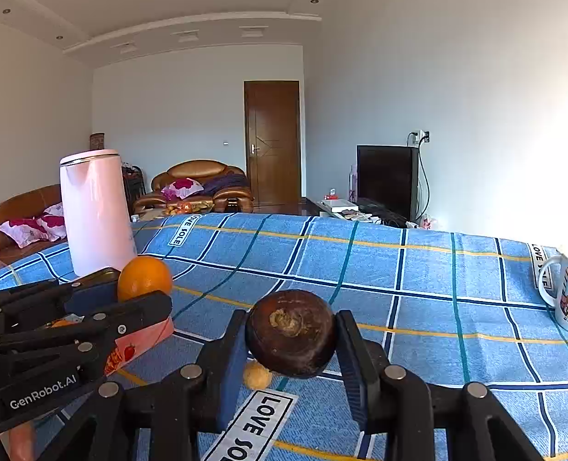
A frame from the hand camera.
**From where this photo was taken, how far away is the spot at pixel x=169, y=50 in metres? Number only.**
3.63

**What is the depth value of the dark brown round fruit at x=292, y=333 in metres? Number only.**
0.11

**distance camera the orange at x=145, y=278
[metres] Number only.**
0.15

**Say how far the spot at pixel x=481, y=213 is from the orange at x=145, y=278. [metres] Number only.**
1.46

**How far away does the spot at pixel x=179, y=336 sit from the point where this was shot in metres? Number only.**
0.27

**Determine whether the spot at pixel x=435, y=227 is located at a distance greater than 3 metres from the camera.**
No

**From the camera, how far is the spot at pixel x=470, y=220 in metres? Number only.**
1.23

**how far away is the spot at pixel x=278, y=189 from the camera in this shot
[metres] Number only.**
4.64

